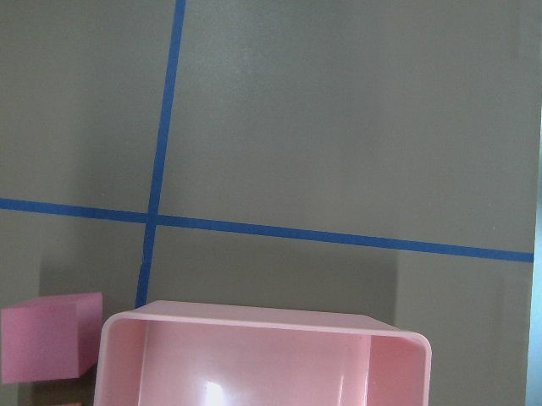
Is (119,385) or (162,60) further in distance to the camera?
(162,60)

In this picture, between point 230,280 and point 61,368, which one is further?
point 230,280

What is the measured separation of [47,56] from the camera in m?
0.388

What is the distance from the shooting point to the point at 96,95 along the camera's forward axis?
391 mm

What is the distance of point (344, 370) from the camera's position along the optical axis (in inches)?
15.61

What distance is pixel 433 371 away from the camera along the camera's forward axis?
0.409 meters

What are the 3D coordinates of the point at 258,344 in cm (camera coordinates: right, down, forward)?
(-1.2, 14.3, 39.0)

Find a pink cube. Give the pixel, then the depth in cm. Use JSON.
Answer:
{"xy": [46, 333], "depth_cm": 31.7}

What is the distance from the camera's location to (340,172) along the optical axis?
411mm

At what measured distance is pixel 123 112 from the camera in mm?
392

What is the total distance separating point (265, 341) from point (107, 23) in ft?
1.178

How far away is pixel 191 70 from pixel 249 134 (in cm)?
8.8

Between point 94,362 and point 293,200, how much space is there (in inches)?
9.45

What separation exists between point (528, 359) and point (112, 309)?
1.441ft

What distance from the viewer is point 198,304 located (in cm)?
38.2

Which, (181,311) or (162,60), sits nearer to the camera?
(181,311)

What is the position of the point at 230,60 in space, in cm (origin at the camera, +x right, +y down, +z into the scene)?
(-4.2, -14.7, 40.6)

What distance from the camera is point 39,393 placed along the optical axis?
370mm
